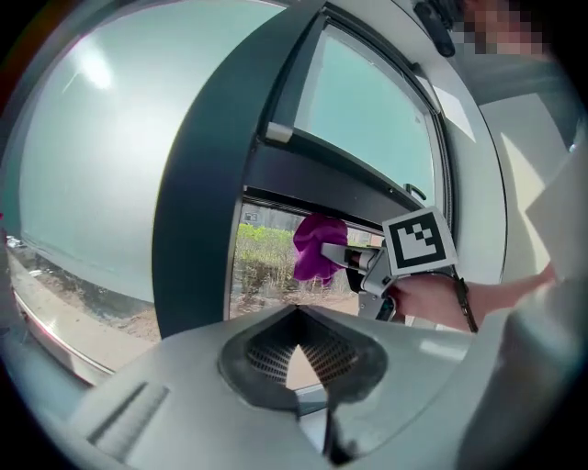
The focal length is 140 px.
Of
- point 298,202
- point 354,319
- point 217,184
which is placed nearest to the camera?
point 354,319

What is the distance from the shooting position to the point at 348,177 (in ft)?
0.730

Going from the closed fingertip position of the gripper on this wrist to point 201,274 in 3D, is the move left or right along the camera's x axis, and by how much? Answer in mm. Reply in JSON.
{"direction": "left", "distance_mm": 95}

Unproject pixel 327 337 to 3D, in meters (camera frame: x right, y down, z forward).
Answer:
(0.020, 0.062, 0.071)

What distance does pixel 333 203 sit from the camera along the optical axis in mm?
222

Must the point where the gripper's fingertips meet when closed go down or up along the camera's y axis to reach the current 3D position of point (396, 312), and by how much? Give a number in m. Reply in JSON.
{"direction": "down", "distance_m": 0.054}

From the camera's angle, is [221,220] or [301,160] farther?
[301,160]

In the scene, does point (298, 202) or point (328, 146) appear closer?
point (328, 146)

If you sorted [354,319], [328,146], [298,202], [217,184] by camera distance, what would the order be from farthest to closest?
[298,202]
[328,146]
[217,184]
[354,319]

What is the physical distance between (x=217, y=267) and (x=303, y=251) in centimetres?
17.1

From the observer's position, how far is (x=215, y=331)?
6.2 centimetres

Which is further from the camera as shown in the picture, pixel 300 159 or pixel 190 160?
pixel 300 159

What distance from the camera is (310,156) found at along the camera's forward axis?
19.3 cm

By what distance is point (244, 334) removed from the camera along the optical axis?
62mm

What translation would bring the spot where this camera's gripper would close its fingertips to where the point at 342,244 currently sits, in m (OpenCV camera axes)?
(0.080, -0.036, 0.132)

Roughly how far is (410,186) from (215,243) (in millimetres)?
528

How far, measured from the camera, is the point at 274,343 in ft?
0.251

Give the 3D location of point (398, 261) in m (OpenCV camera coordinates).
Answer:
(0.117, 0.029, 0.133)

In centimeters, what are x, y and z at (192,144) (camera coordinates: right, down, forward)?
(-9.6, -8.6, 9.9)

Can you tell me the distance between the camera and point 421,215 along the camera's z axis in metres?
0.123

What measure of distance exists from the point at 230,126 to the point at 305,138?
0.337 ft

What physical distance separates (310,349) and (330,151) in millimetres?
240

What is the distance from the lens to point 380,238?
1.353 ft

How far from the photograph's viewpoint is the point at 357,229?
1.213 feet

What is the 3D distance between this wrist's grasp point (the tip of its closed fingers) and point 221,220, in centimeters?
9.9

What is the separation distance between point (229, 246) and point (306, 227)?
17.0 cm

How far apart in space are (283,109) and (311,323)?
0.243m
